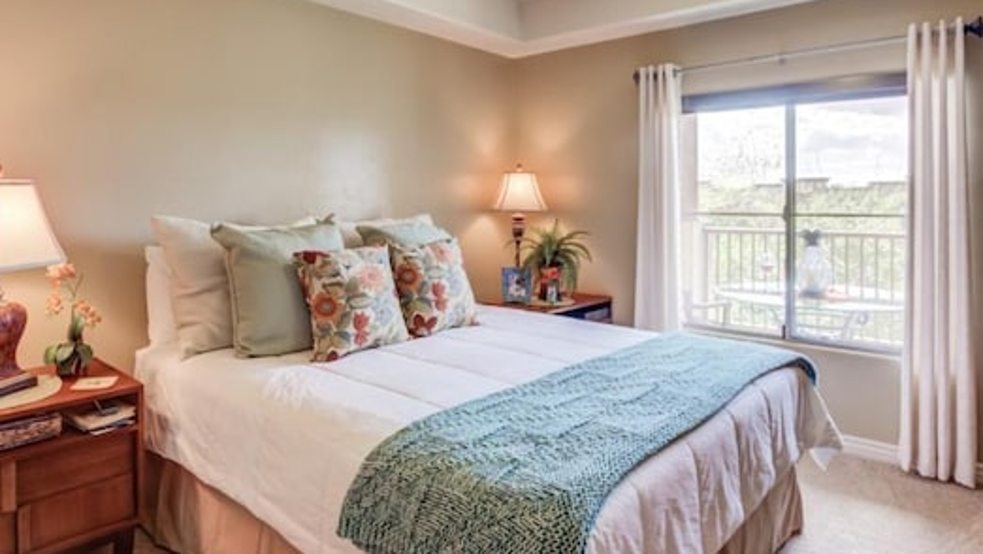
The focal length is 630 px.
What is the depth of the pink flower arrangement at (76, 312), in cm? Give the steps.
Edges: (72, 263), (68, 378)
Actual size ≈ 40.4 cm
Size in the image = sqrt((72 - 68)^2 + (378 - 263)^2) = 115 px
Depth = focal length * actual size / size in the image = 630 * 40.4 / 115 = 221.3 cm
